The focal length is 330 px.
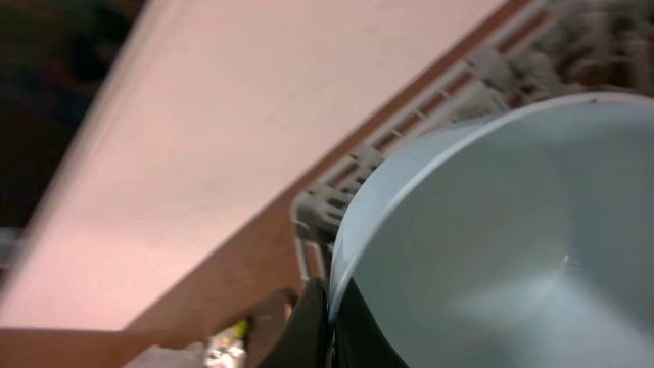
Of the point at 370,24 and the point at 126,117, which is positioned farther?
the point at 126,117

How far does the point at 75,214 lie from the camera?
68.1cm

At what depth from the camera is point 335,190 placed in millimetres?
525

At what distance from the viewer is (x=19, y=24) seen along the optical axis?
0.429 meters

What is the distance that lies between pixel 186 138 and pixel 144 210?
0.235m

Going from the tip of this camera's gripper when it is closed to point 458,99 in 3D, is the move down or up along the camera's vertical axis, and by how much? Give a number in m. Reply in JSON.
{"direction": "up", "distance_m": 0.140}

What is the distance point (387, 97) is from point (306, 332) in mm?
570

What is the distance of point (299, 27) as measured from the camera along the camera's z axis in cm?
46.3

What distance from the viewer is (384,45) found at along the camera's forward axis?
1.673 ft

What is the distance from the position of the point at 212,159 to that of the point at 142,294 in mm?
643

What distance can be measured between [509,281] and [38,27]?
597mm

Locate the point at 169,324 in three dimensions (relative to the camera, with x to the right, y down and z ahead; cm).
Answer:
(-44.1, 40.5, 93.8)

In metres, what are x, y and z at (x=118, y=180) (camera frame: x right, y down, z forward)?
(-0.394, -0.004, 0.631)

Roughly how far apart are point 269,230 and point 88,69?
0.435 m

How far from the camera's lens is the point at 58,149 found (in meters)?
0.575

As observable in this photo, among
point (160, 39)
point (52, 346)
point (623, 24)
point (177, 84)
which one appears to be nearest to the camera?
point (623, 24)

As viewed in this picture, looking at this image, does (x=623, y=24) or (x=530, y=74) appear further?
(x=530, y=74)

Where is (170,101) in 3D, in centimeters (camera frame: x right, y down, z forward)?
(-24.3, -12.8, 52.1)

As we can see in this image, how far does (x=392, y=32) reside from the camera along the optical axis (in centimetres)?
49.4

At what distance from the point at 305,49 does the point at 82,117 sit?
377mm

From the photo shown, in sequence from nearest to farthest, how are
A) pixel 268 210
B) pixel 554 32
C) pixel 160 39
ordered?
1. pixel 554 32
2. pixel 160 39
3. pixel 268 210

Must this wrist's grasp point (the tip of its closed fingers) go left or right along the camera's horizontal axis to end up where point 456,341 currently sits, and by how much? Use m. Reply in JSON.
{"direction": "right", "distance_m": 0.061}

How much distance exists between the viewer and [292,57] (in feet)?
1.632

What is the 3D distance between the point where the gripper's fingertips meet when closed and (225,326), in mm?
733

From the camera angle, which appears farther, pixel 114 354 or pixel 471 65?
pixel 114 354

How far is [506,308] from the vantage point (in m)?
0.151

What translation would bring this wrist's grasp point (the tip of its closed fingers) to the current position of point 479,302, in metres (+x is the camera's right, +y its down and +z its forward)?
(0.072, 0.020, 0.057)
